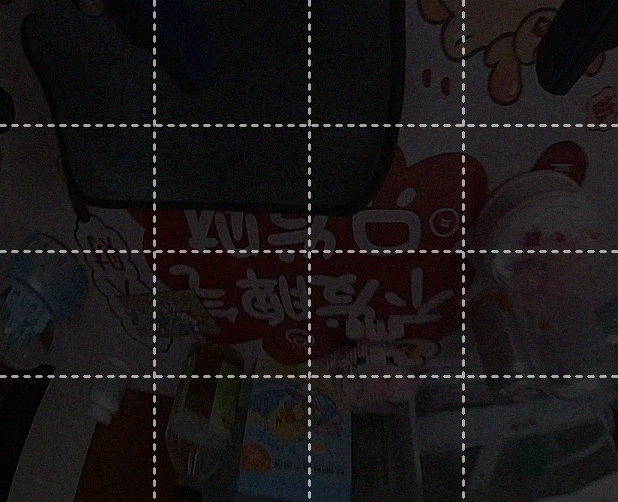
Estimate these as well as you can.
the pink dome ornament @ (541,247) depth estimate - 25 centimetres.
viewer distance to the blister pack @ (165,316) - 43 centimetres.
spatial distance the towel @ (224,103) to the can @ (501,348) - 30 centimetres.
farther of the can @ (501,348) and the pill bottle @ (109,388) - The pill bottle.
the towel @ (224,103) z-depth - 26 centimetres.
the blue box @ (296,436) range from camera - 40 centimetres.
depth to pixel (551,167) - 26 centimetres.
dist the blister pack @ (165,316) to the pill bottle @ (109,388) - 19 centimetres.
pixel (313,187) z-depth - 29 centimetres.
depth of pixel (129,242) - 37 centimetres.
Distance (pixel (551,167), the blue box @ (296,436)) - 38 centimetres.
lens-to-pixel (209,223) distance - 34 centimetres.
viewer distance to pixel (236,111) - 26 centimetres.
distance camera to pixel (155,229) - 35 centimetres.
